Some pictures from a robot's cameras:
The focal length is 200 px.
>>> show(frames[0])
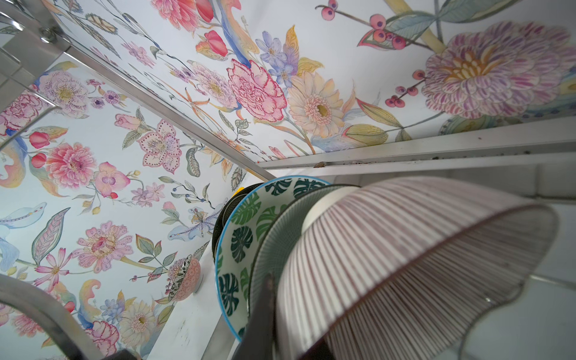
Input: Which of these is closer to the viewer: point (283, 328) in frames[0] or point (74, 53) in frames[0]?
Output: Point (283, 328) in frames[0]
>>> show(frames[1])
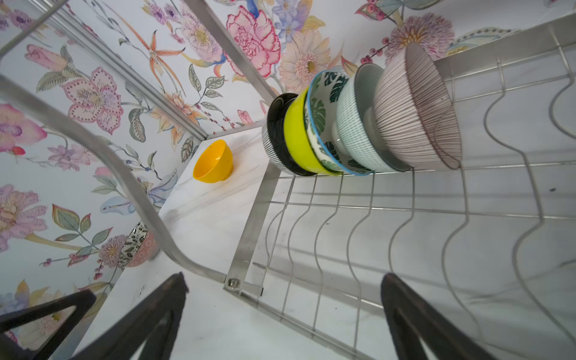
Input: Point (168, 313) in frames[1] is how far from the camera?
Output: Roughly 8.2 cm
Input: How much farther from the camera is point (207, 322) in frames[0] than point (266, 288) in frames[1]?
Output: 13.5 cm
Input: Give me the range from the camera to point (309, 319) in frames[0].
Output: Roughly 5.4 cm
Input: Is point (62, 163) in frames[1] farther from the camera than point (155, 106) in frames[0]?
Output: Yep
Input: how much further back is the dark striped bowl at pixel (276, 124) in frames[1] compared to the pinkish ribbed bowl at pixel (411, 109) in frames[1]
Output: Roughly 10.6 cm
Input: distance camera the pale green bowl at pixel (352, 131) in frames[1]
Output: Roughly 18.8 cm
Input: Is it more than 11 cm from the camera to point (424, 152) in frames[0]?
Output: Yep
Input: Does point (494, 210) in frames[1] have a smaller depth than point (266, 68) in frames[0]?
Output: Yep
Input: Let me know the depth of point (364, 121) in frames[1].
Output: Roughly 18.3 cm
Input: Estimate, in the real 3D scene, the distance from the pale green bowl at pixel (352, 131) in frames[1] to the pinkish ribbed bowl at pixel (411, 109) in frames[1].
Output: Roughly 4.9 cm
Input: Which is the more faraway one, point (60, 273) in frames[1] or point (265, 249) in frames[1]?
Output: Point (60, 273) in frames[1]
